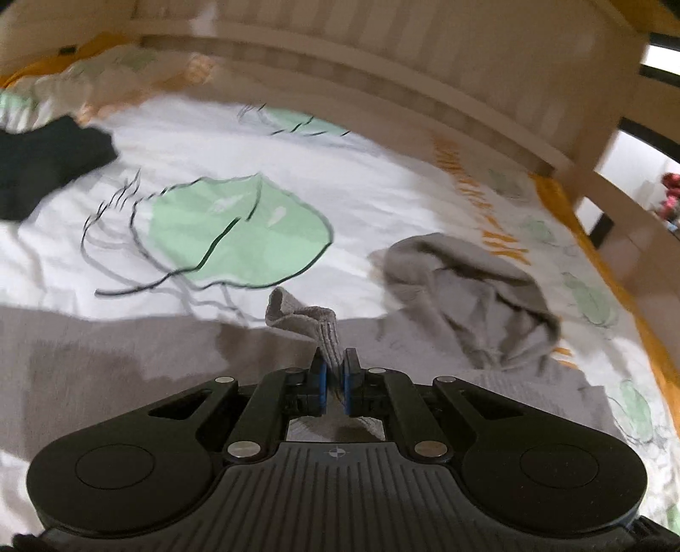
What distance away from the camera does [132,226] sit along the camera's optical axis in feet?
0.941

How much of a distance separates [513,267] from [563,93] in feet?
3.490

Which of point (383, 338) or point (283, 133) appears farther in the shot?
point (283, 133)

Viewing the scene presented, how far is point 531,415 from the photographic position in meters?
0.066

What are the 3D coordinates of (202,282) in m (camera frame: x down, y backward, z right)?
(-0.002, -0.266, -0.121)

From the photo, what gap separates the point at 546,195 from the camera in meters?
0.905

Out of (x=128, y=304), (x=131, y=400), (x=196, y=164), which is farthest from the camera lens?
(x=196, y=164)

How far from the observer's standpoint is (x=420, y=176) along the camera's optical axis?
2.073 ft

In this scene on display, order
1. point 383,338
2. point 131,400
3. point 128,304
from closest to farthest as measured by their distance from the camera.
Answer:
point 131,400 → point 128,304 → point 383,338

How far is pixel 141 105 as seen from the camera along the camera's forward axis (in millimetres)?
534

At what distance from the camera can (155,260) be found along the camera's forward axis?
265 mm

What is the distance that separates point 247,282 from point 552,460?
274 millimetres

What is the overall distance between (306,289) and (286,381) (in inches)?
8.32

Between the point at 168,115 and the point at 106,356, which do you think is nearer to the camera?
the point at 106,356

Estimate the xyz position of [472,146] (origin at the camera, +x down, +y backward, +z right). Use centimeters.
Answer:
(-50.1, -98.9, 48.7)

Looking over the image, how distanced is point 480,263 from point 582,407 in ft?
0.761

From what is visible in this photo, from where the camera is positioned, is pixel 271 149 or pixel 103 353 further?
pixel 271 149

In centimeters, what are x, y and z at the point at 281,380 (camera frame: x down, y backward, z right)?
(3.0, -9.5, -1.8)

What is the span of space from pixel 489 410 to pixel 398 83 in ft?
3.715

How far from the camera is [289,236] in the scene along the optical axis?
360 millimetres

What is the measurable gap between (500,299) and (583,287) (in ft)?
1.123

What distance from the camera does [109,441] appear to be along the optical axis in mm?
52

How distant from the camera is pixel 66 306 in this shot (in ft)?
0.628
